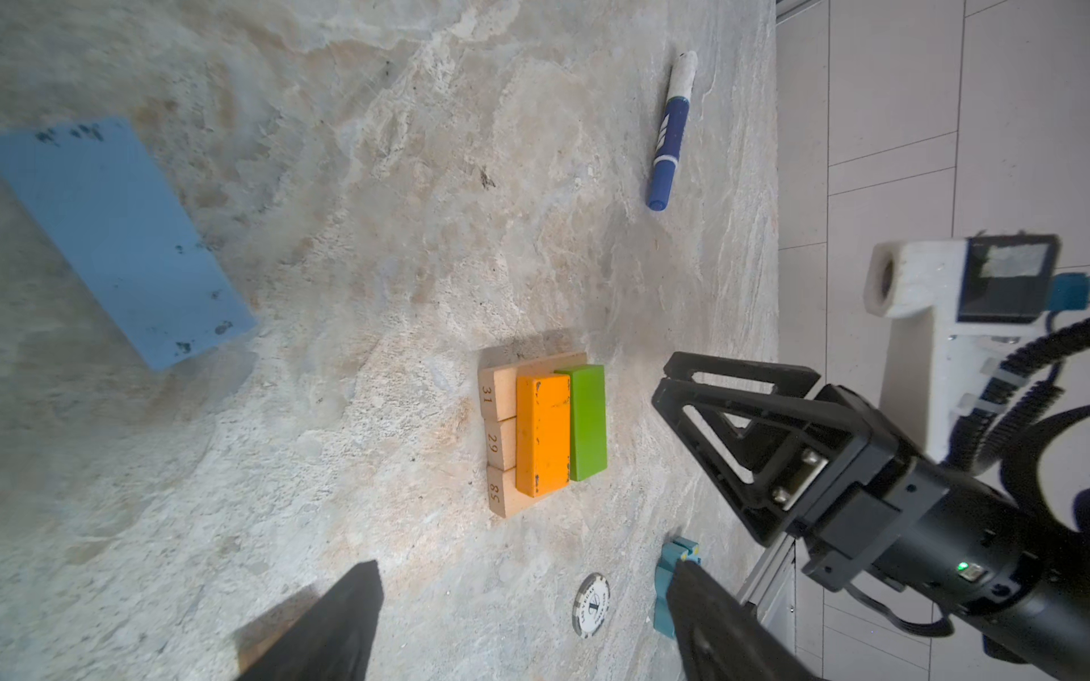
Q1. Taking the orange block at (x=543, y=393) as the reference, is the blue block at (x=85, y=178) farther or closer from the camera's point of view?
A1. closer

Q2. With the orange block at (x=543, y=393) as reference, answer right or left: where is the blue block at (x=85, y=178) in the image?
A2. left

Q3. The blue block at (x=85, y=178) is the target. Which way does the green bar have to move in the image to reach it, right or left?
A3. left

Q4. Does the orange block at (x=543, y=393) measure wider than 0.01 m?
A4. Yes

